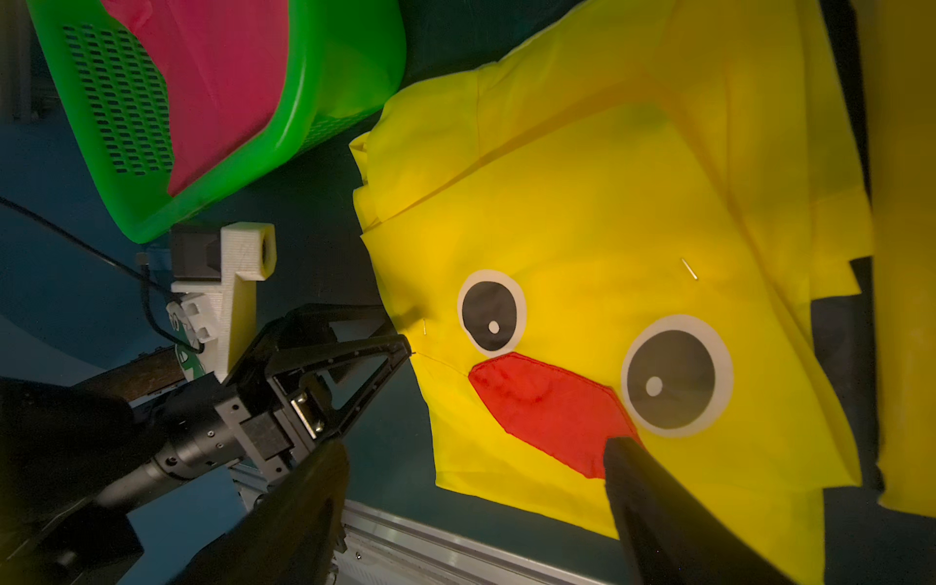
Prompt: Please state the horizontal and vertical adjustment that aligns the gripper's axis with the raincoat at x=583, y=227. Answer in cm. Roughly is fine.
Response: 6 centimetres to the right / 4 centimetres up

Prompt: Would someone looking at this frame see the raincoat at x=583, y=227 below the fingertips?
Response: no

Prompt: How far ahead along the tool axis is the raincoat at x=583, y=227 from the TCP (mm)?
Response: 96 millimetres

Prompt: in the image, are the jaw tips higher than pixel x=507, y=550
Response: yes

